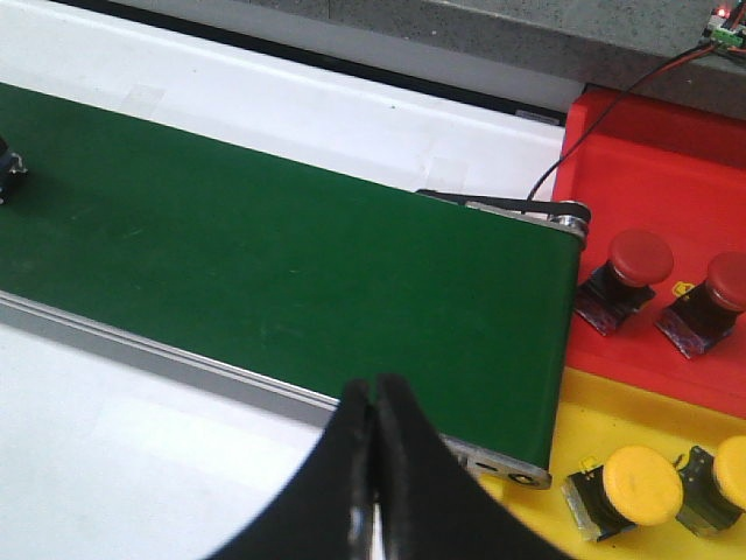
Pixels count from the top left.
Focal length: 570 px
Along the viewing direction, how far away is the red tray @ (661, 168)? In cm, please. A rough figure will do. From the lens, the red tray @ (661, 168) is about 48 centimetres away.
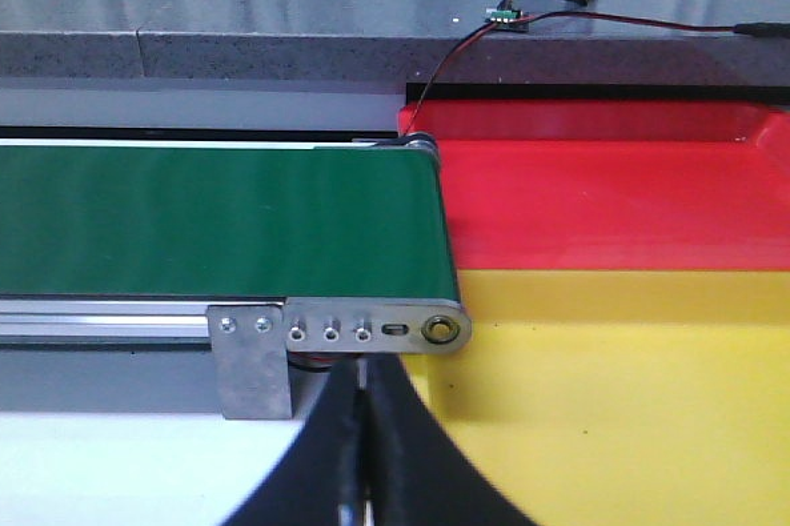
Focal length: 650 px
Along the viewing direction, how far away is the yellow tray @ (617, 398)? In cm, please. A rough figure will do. From the lens, the yellow tray @ (617, 398) is about 32 centimetres away.
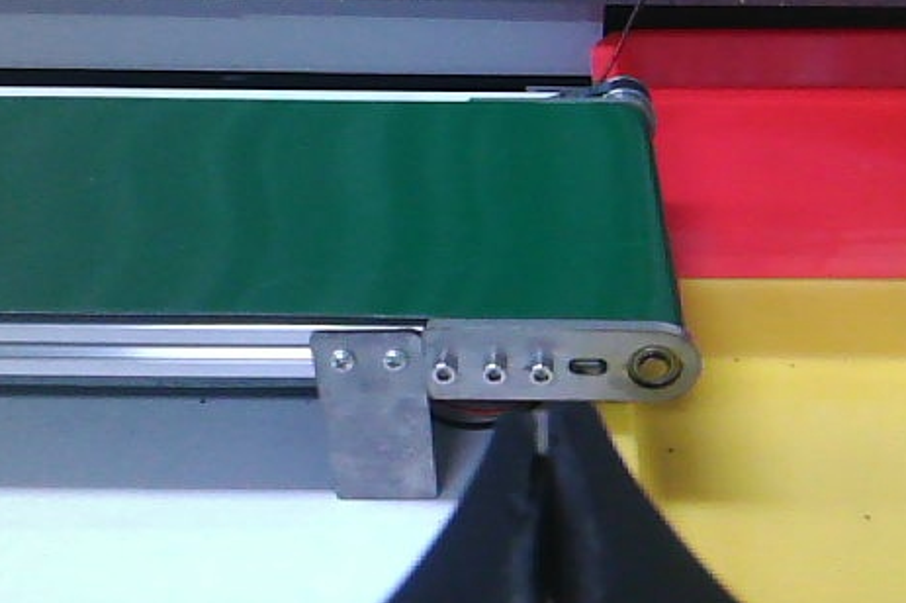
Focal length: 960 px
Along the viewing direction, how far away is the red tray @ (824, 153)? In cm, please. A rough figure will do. From the lens, the red tray is about 51 centimetres away.
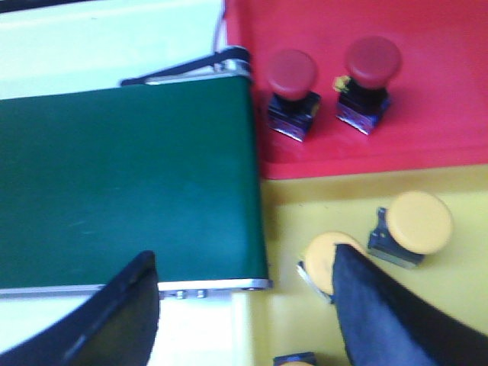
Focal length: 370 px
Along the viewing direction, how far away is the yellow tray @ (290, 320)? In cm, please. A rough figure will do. From the lens, the yellow tray @ (290, 320) is about 29 centimetres away.
